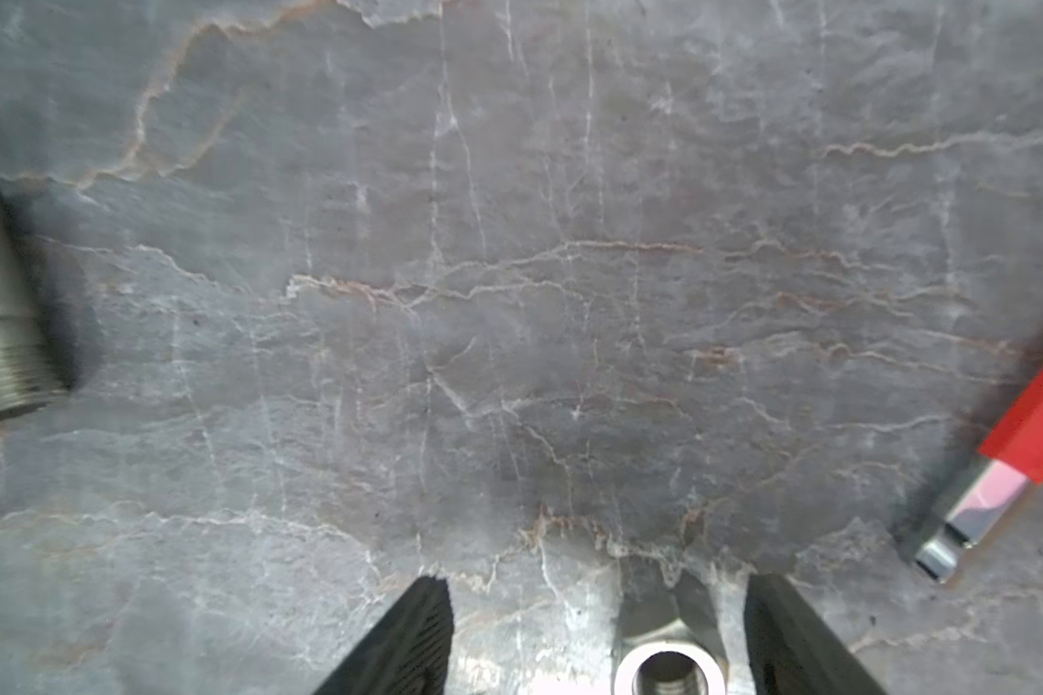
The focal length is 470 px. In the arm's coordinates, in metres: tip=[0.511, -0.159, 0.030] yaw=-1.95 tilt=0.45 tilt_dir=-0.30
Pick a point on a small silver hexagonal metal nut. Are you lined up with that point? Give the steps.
Small silver hexagonal metal nut: at (670, 690)
Going straight down, the gripper lands at: (590, 575)
Offset right in the image ≈ 0.018 m
Offset up in the image ≈ -0.021 m
Image right, in the arm's axes = (cos(yaw), sin(yaw)) = (cos(-1.95), sin(-1.95)) = (-0.370, -0.929)
Image up, in the arm's axes = (-sin(yaw), cos(yaw)) = (0.929, -0.370)
Move = offset right × image right + offset up × image up = 0.018 × (-0.370, -0.929) + (-0.021) × (0.929, -0.370) = (-0.026, -0.009) m
Target = tip + move = (0.511, -0.159) + (-0.026, -0.009) = (0.485, -0.168) m
Distance to move = √((-0.026)² + (-0.009)²) = 0.028 m
Lined up (within 0.02 m)? 0.028 ≥ 0.02, so no
